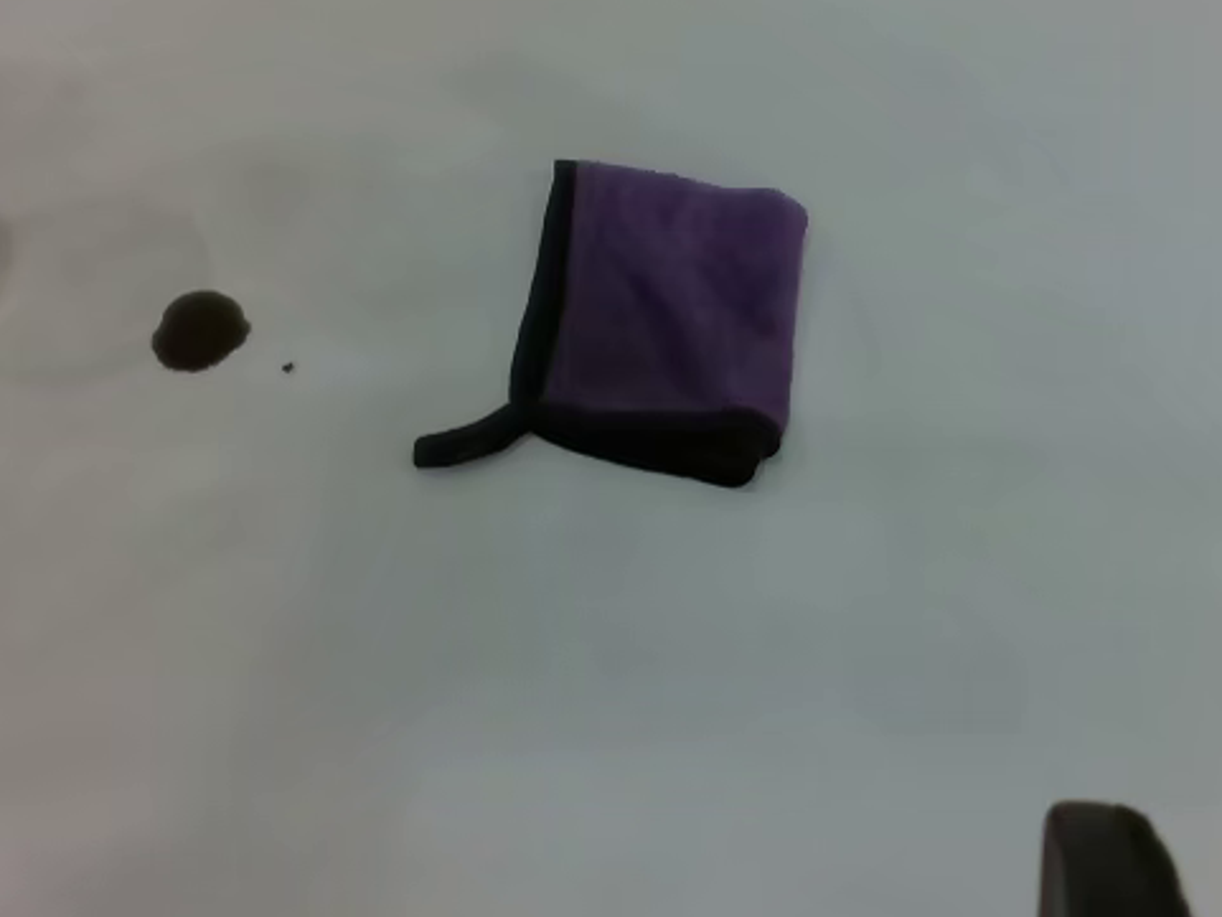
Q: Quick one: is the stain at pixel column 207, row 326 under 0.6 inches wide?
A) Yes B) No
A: B
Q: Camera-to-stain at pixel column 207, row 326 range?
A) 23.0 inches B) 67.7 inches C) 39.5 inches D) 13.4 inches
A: A
